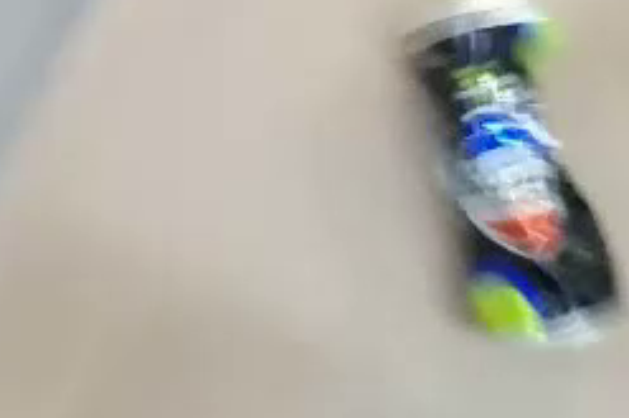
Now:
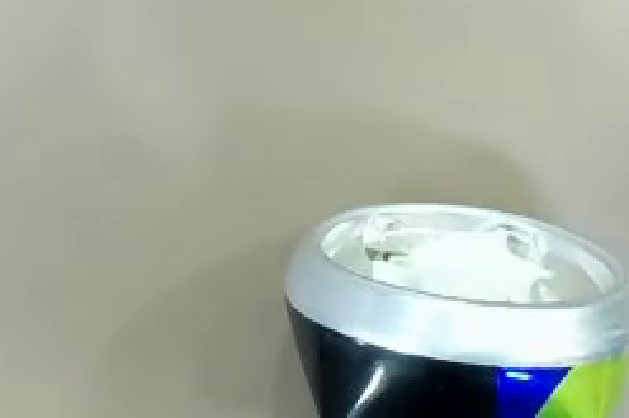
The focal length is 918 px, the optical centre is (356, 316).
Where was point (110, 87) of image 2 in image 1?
out of view
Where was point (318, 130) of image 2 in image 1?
[434, 0]
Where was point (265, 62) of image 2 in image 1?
out of view
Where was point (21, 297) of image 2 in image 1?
[300, 67]
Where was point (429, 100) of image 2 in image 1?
out of view
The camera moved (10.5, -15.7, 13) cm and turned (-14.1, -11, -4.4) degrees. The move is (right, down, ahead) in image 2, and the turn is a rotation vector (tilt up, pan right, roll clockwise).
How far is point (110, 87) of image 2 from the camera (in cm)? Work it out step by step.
In image 1: out of view, so can't triangulate
Depth by eye ≈ 14.1 cm
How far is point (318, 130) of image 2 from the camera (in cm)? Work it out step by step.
In image 1: (434, 0)
Lens distortion: too large to triangulate
Depth by eye ≈ 14.6 cm
